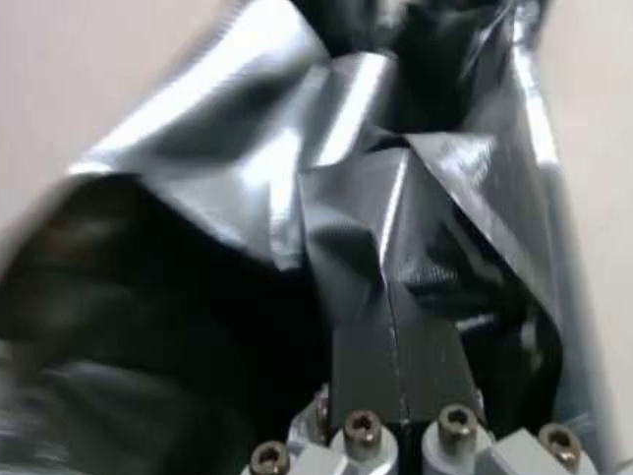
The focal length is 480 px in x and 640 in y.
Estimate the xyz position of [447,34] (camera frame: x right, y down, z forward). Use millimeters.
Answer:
(57, -65, 205)

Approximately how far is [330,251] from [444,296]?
0.110ft

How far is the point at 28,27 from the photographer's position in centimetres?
40.4

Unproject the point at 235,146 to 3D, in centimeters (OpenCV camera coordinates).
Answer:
(-2.4, -2.1, 14.9)

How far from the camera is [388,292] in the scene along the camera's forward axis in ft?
0.416

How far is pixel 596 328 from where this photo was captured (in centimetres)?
22.5

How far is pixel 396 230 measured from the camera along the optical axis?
13.0 centimetres

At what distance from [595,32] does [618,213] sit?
0.219 ft

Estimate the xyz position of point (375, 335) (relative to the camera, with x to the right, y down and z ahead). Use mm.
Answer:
(15, 18, 117)

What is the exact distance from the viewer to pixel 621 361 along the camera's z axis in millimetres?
221

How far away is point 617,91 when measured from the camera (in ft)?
0.721

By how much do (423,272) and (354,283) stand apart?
0.019m

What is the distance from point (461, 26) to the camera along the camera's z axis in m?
0.203

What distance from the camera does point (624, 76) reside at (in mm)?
218

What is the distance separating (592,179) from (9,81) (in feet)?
1.446

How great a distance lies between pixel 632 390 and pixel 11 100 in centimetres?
47.4

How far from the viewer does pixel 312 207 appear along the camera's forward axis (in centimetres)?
14.0
